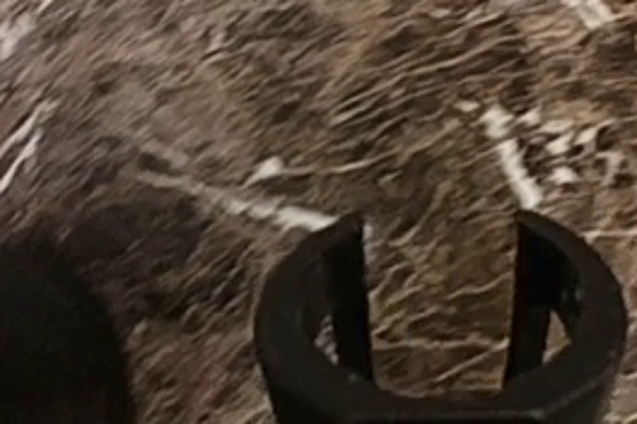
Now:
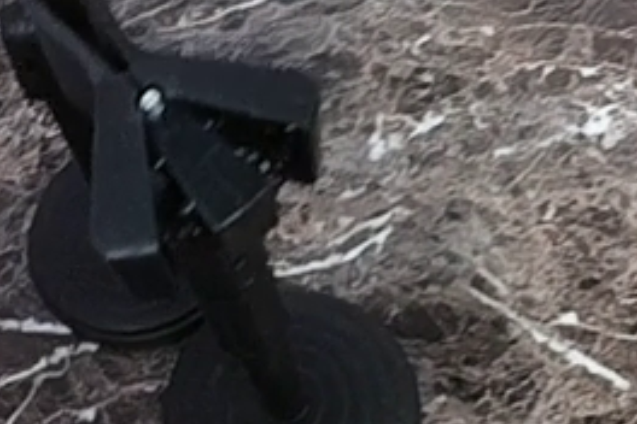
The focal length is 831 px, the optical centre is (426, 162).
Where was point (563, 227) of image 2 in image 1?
[237, 51]
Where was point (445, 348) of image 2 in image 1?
[129, 260]
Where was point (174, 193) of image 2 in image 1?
moved
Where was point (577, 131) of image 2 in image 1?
out of view
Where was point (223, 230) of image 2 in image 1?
moved
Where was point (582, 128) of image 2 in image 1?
out of view
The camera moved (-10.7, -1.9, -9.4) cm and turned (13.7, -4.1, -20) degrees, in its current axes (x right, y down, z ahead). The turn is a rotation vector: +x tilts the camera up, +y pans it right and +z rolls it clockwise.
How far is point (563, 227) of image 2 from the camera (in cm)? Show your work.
Match in image 1: (237, 51)
Lens distortion: small
Without the rotation = (237, 51) rotated by (-13.7, 4.1, 20) degrees = (313, 200)
Shift in x = 313 − 563 = -250 px
Pixels from centre = 313 − 426 = -113 px
Depth = (focal length × move right − pixels from centre × move ahead) / shift = (831 × (-10.7) − (-113) × (-9.4)) / (-250) = (-8891.7 − 1062.2) / (-250) = -9953.9 / (-250) = 39.8 cm
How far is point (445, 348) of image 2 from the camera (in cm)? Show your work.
Match in image 1: (129, 260)
Lens distortion: too large to triangulate
Estimated depth ≈ 36.0 cm
